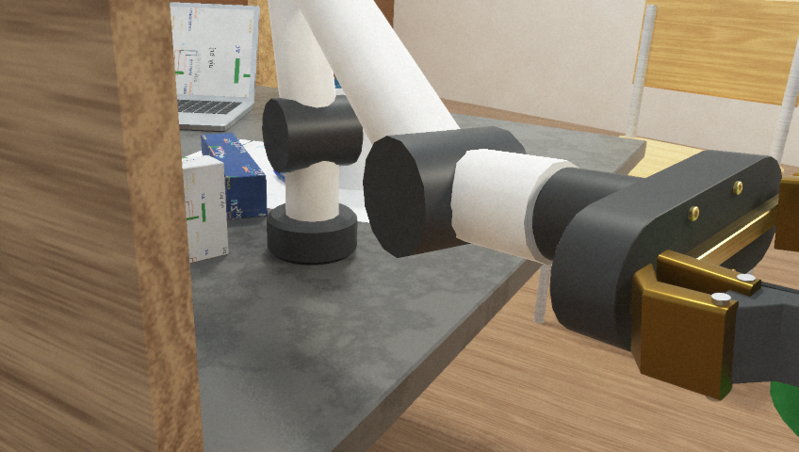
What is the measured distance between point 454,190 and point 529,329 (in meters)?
1.496

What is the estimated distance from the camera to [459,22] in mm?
4908

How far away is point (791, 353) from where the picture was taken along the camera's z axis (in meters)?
0.175

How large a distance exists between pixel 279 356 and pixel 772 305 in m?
0.314

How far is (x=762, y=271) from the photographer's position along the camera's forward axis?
2.170 m

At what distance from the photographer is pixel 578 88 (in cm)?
435.1

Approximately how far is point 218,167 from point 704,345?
1.454ft

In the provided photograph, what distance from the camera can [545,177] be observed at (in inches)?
11.00

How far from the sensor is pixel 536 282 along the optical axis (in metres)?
2.019

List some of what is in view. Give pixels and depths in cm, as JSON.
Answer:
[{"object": "box", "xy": [237, 176], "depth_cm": 64.4}]

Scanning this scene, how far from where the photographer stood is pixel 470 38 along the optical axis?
4.869 m

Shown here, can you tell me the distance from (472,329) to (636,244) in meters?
0.310

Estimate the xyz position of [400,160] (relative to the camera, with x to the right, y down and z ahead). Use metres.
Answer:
(0.001, -0.031, 0.313)

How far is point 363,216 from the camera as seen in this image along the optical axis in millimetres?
682

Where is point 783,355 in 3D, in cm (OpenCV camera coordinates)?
(10.3, 3.5, 17.6)

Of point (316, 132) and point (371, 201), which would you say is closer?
point (371, 201)

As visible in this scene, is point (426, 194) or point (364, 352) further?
point (364, 352)

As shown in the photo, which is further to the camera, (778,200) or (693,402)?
(693,402)
